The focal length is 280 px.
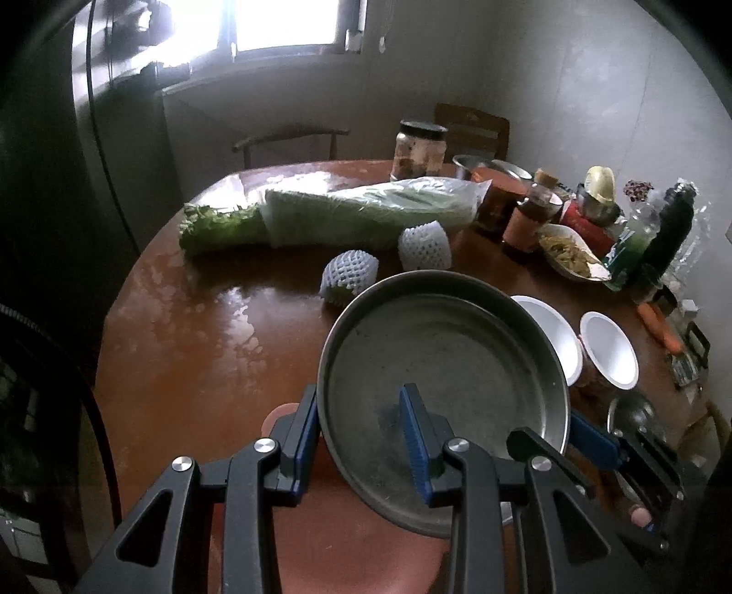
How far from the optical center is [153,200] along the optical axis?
0.72 m

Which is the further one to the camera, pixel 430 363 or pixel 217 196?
pixel 217 196

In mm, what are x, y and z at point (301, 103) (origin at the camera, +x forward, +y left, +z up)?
(920, 267, 920)

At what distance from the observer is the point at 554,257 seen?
1.310 feet

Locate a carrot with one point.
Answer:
[664, 329]

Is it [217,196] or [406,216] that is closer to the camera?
[406,216]

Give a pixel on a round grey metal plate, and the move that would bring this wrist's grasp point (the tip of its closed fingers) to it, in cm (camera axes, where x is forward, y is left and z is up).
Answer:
(439,366), offset (1.7, -4.2, 0.9)

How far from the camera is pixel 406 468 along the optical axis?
0.12 m

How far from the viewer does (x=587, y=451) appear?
0.354ft

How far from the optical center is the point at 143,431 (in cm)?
18.8

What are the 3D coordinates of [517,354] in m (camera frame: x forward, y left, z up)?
(0.152, -0.094, -0.022)

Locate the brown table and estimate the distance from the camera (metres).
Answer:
(192, 366), 0.240 metres

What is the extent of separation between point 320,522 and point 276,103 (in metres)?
1.32

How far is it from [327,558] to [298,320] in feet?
0.74

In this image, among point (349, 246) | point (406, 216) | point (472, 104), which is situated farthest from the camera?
point (472, 104)

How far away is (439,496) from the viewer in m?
0.07

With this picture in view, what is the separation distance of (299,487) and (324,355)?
62 millimetres

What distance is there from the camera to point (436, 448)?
0.260 feet

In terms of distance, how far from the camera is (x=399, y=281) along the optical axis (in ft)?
0.49

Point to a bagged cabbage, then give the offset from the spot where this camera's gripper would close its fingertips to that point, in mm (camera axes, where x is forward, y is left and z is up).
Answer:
[366, 210], offset (178, -4, 160)

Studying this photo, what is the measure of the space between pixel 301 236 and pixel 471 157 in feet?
1.61

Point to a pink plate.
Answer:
(348,562)
